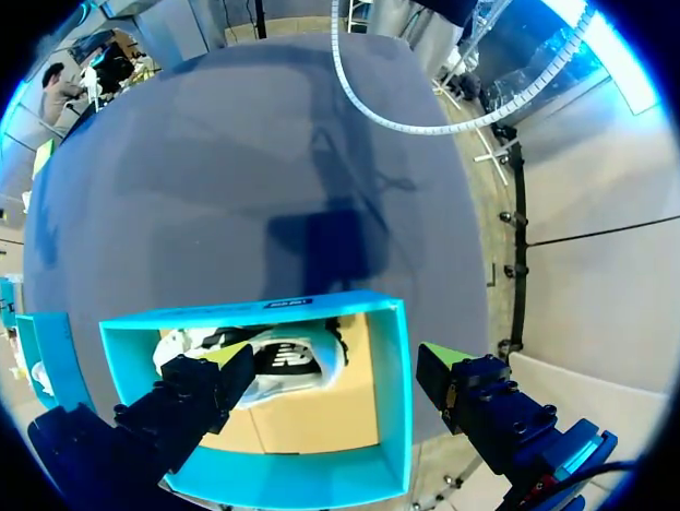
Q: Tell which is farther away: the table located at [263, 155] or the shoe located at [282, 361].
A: the table
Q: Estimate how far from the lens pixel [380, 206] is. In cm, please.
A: 35.8 centimetres
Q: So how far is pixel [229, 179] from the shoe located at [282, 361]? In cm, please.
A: 29.1 centimetres
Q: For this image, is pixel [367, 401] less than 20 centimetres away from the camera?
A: no
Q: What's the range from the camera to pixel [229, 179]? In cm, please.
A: 33.6 centimetres
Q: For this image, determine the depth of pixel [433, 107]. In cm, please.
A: 39.5 centimetres
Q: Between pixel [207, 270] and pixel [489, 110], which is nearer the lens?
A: pixel [207, 270]
